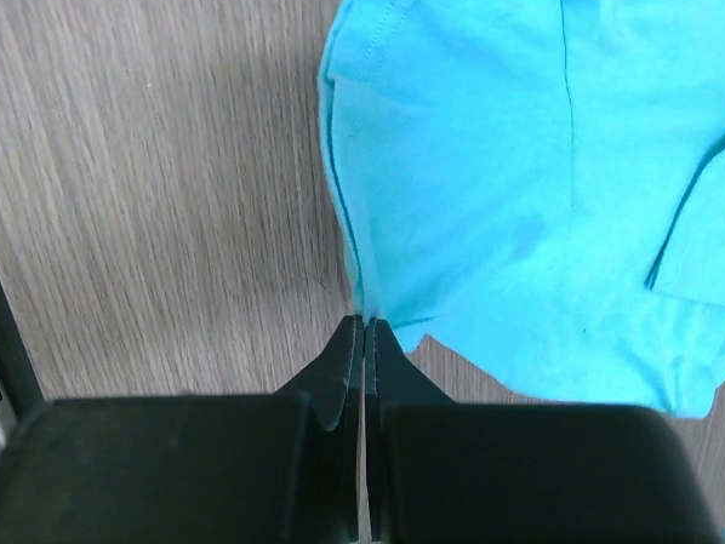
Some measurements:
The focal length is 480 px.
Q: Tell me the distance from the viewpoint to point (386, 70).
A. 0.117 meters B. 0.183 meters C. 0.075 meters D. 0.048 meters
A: B
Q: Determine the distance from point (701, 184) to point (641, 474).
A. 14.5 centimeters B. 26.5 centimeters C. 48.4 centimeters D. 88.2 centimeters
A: B
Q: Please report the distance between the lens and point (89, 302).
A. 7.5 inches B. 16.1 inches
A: A
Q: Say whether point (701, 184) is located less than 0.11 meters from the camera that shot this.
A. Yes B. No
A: B
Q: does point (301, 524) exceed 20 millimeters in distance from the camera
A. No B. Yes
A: B
